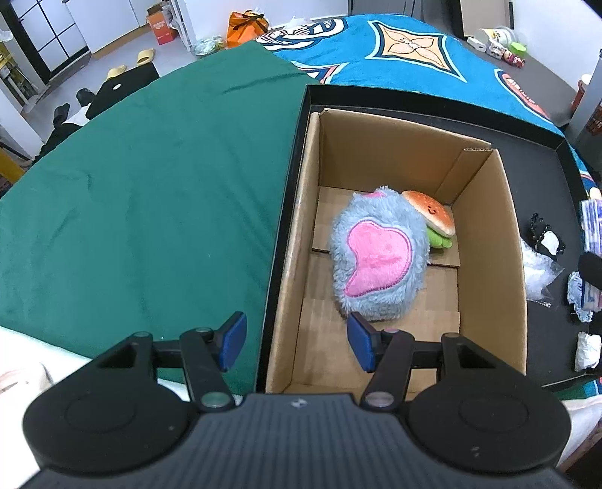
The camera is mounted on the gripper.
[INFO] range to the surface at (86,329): 24.1 cm.
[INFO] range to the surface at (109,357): 7.3 cm.
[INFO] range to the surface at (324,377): 19.8 cm.
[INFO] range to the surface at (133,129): 35.6 cm.
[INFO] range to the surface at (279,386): 14.0 cm.
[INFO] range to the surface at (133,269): 26.4 cm.
